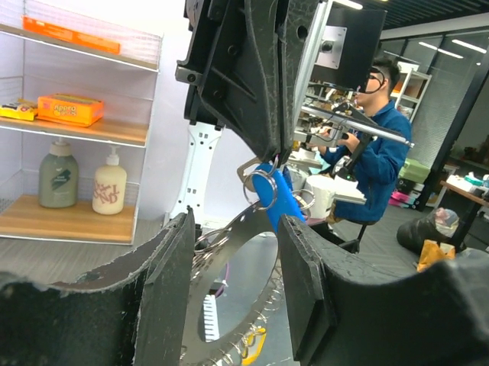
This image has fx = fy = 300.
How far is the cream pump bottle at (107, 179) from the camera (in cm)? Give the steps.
Real span ≈ 7.3 cm
Edges: (95, 179), (125, 181)
Apparent span = sqrt((125 - 95)^2 + (181 - 179)^2) = 30 px
Depth = focal length * real span / apparent span = 300 * 7.3 / 30 = 73.0 cm
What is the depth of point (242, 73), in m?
0.187
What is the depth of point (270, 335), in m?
0.558
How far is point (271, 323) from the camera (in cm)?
58.7
